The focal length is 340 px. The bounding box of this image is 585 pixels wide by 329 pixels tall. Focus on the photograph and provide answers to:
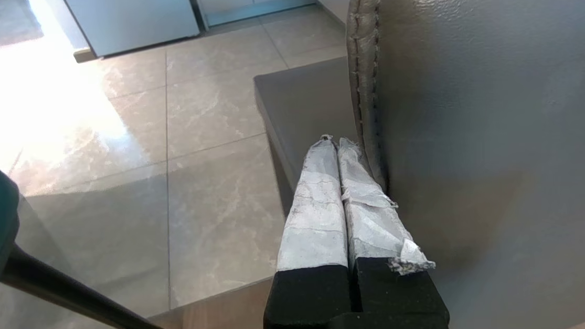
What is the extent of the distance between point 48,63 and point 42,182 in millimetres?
1269

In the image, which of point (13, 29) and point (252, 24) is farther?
point (13, 29)

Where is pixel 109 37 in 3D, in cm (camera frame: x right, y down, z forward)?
(-111.3, -77.4, 210.9)

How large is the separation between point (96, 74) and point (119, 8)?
408 millimetres

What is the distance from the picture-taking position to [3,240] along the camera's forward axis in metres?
0.372

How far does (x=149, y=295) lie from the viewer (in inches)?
37.30

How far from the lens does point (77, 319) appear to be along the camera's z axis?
918 millimetres

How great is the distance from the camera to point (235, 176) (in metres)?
1.249

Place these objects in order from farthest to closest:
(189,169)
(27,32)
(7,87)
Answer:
(27,32) → (7,87) → (189,169)

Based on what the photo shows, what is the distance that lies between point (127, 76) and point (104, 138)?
581 millimetres

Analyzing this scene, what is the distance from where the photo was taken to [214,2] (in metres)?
2.233

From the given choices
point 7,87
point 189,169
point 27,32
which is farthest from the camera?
point 27,32

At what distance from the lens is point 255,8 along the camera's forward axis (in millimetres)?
2325

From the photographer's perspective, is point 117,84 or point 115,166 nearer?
point 115,166

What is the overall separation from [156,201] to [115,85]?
1011 mm

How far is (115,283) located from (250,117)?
824mm

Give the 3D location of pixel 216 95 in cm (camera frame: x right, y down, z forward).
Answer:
(-36.7, -33.6, 168.1)

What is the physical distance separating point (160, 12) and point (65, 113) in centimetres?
82.5

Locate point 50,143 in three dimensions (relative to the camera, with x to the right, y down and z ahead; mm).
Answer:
(-1085, -94, 1559)

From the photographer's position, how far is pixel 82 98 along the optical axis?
71.94 inches

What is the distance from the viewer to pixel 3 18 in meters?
3.096

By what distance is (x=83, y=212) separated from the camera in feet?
3.979
